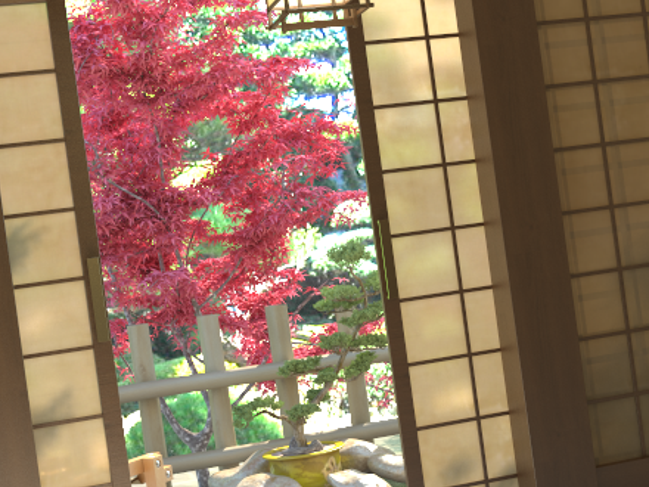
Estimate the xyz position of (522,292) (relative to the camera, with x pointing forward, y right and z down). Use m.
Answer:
(4.94, 0.75, 0.19)

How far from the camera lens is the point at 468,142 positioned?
512 centimetres

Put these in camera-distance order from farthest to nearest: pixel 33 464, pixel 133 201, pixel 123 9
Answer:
pixel 133 201 > pixel 123 9 > pixel 33 464

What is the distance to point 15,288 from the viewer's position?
470cm

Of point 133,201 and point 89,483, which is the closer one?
point 89,483

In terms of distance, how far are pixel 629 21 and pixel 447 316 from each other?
139cm

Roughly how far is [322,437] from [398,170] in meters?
2.82

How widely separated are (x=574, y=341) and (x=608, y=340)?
0.21 meters

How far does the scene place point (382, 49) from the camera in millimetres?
5049

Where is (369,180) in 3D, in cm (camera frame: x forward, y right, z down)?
(501, 17, -24)

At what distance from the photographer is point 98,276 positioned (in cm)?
472

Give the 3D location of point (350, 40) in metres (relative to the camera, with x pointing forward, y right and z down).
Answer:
(5.01, 0.10, -0.78)

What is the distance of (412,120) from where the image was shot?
5.07 metres

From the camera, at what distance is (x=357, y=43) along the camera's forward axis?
197 inches

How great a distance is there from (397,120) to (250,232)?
3.03 metres

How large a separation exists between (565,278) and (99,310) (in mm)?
1748

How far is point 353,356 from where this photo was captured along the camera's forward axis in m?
7.54

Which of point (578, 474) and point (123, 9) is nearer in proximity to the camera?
point (578, 474)

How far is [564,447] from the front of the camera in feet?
16.3

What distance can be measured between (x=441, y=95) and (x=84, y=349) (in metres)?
1.67

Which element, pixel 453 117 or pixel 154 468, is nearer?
pixel 453 117

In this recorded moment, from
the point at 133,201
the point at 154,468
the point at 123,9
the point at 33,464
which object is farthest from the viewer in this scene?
the point at 133,201

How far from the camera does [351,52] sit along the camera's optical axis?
5008 millimetres
